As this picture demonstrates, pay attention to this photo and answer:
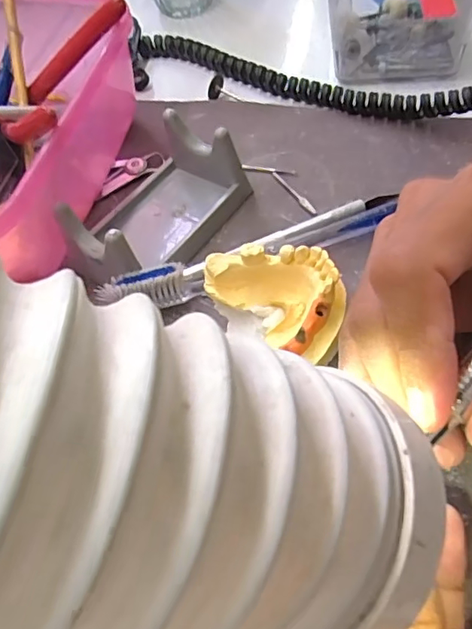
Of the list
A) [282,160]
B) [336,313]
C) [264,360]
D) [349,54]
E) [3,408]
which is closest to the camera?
[3,408]

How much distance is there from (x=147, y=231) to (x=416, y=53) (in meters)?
0.226

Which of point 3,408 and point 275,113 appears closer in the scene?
point 3,408

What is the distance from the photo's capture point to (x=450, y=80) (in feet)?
1.159

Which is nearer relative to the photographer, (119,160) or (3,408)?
(3,408)

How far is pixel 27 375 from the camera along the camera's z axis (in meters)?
0.064

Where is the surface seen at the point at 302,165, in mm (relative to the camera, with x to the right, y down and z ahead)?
(42, -89, 318)

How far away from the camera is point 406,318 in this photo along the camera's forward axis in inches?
5.29

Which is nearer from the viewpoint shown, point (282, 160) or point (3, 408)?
point (3, 408)

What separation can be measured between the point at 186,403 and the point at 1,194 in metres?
0.310

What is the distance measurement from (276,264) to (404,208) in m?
0.074

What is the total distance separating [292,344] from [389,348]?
72 millimetres

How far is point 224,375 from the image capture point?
7.6 centimetres

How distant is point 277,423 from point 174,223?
23.2 cm

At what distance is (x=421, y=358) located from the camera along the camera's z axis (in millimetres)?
134

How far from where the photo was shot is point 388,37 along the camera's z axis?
0.370 m

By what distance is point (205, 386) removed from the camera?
76 mm

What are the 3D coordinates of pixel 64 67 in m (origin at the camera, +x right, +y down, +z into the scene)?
(-0.096, -0.141, 0.323)

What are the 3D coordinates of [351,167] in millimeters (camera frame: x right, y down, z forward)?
(71, -87, 311)

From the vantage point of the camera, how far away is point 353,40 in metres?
0.365

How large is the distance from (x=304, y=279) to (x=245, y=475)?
162mm

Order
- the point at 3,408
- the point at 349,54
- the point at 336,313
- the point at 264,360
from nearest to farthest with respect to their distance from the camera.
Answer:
the point at 3,408, the point at 264,360, the point at 336,313, the point at 349,54

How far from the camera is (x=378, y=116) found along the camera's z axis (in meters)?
0.332
